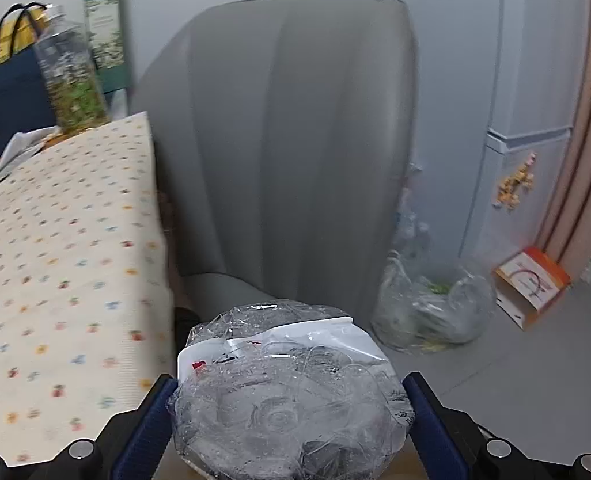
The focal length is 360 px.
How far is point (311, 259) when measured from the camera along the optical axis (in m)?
0.449

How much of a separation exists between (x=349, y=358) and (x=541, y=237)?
1333mm

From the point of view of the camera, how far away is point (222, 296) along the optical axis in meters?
0.584

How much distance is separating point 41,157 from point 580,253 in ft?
4.801

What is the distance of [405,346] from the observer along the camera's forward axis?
93.5cm

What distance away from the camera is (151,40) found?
77.1 cm

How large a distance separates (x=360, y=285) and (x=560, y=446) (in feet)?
2.895

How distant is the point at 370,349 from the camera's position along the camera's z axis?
0.363 ft

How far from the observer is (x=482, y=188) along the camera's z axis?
81.9 centimetres

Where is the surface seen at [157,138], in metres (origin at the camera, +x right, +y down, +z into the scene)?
(-0.217, -0.167, 0.521)

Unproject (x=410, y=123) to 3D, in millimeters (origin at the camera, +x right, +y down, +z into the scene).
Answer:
(102, -106, 294)

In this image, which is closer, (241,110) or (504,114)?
(241,110)

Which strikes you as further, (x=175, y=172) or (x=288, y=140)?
(x=175, y=172)

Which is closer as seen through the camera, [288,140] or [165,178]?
[288,140]

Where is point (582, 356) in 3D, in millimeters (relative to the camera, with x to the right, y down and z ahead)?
(961, 344, 841)

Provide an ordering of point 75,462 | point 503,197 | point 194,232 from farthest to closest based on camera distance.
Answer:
point 503,197 > point 194,232 > point 75,462

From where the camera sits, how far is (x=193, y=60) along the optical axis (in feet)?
1.593

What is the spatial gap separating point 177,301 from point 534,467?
0.491m

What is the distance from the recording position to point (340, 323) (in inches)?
4.78

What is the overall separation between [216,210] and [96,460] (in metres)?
0.526

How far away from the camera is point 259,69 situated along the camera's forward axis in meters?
0.450

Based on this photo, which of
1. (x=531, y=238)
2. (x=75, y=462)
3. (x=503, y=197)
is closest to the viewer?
(x=75, y=462)

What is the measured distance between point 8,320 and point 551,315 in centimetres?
137.1
